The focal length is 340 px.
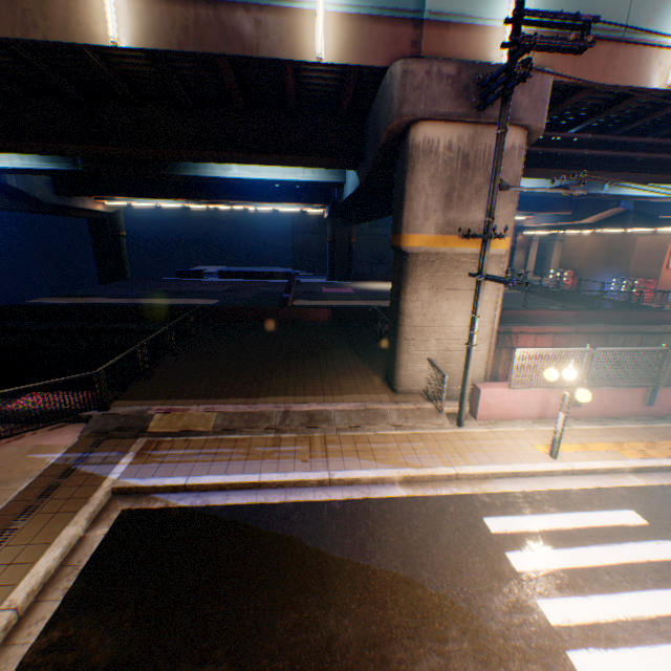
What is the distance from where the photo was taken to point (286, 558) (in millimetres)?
5570

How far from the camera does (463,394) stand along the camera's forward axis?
9000mm

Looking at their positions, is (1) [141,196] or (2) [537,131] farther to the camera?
(1) [141,196]

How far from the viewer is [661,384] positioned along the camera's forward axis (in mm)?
9648

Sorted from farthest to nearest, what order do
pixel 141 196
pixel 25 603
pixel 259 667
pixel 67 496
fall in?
pixel 141 196, pixel 67 496, pixel 25 603, pixel 259 667

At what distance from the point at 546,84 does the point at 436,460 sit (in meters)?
9.94

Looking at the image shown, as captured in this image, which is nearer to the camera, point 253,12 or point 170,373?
point 253,12

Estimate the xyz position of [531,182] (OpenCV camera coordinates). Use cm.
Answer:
(1089, -850, 1869)

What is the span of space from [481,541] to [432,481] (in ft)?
5.15

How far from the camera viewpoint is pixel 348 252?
130 ft

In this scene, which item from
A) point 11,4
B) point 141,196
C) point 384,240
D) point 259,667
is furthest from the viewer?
point 384,240

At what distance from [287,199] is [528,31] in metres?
21.5

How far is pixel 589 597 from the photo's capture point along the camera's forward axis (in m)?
5.09

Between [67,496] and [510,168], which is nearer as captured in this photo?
[67,496]

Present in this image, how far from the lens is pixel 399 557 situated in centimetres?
564

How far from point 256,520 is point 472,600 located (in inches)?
149

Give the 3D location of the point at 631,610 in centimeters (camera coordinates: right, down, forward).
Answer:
(433, 403, 491)

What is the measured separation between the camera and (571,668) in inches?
166

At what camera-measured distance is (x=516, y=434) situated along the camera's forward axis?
29.6 feet

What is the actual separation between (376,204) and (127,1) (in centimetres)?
1139

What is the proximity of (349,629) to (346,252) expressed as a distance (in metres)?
37.4

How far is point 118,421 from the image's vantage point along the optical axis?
347 inches

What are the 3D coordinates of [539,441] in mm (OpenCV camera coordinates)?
(5290, 2761, 8703)
